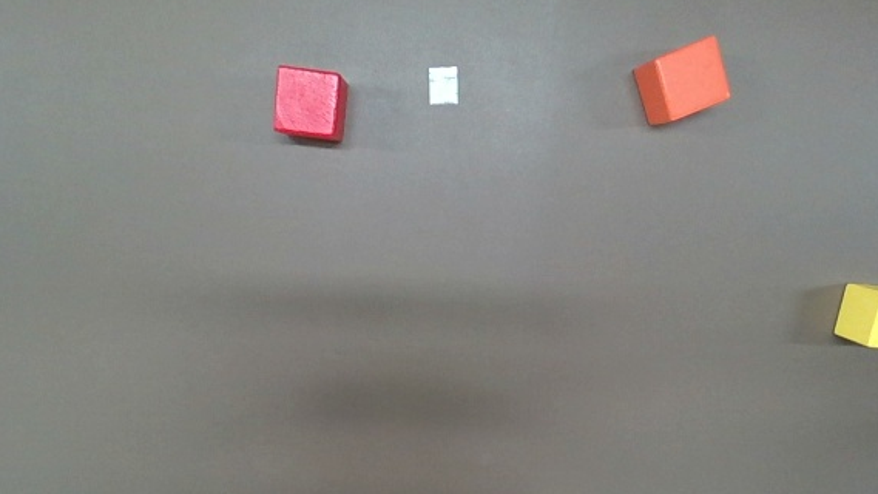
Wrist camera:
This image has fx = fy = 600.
<question>To bring the orange-red cube at 681,82 to the yellow block at 875,312, is the motion to the right or to the left in the image?
A) right
B) left</question>
<answer>A</answer>
<question>Assuming the red block at 310,96 stays put, should the yellow block at 875,312 be carried down or up in the picture to reach it?
A) up
B) down</question>
<answer>A</answer>
<question>Quick check: is the red block at 310,96 narrow enough for fingers that open to 3 centimetres?
A) No
B) Yes</question>
<answer>A</answer>
<question>I'm trying to figure out the layout here. Is the red block at 310,96 on the left or the right of the yellow block at 875,312 in the photo?
A) left
B) right</question>
<answer>A</answer>
<question>If someone slid the yellow block at 875,312 over to the orange-red cube at 681,82, would it travel up or down in the frame?
A) down
B) up</question>
<answer>B</answer>
